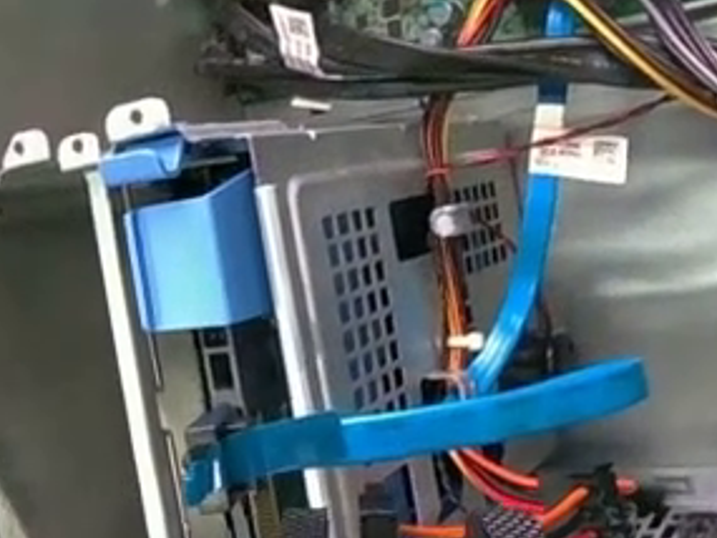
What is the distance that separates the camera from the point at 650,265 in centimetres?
31.7

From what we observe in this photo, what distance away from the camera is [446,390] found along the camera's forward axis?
10.36 inches

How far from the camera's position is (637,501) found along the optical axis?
0.318 metres

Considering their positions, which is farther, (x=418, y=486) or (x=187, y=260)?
(x=418, y=486)

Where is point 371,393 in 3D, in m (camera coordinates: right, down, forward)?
(0.003, 0.028, 0.233)

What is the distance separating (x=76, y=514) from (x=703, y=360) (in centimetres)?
19.0

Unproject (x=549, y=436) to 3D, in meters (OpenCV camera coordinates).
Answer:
(0.063, 0.054, 0.337)

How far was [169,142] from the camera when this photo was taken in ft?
0.666

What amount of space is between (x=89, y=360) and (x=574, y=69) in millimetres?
156

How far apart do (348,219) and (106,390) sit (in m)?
0.102

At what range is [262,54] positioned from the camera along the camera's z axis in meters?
0.281

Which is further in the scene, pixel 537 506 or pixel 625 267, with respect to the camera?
pixel 625 267

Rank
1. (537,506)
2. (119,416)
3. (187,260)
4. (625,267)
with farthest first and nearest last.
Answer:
(625,267), (119,416), (537,506), (187,260)

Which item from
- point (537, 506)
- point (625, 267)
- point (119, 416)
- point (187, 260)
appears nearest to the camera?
point (187, 260)

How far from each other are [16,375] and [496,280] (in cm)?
13.5

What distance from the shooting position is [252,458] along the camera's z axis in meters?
0.162

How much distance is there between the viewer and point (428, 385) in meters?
0.257

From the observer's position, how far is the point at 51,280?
0.274 metres

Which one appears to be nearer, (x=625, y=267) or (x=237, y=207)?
(x=237, y=207)

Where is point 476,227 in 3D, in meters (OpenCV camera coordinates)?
(0.033, -0.012, 0.282)

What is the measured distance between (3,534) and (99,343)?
0.069 m

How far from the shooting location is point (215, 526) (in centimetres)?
21.7
